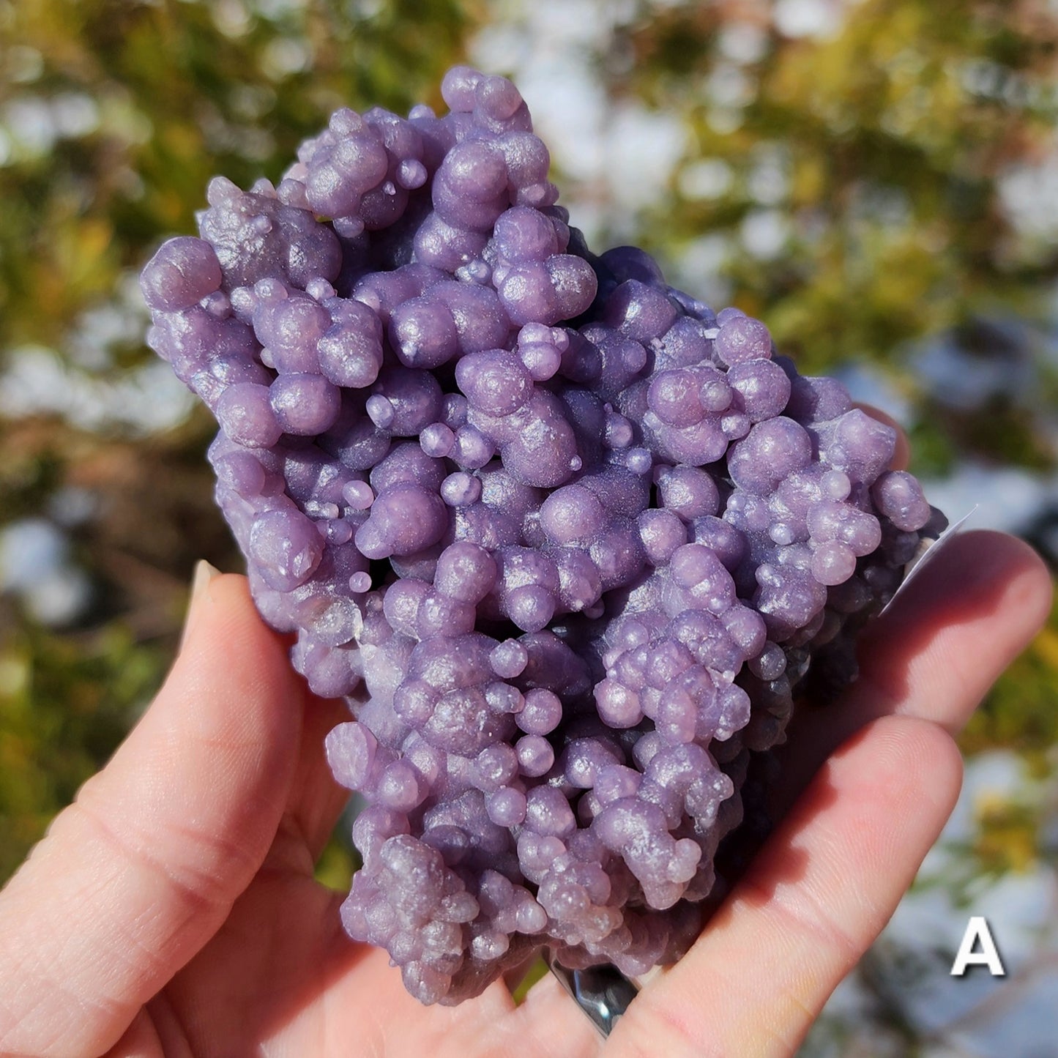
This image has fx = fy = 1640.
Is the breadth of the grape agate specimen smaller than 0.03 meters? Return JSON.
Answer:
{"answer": false}
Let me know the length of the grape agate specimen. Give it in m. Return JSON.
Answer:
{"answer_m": 0.097}
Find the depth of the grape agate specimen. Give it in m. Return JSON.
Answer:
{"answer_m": 0.180}
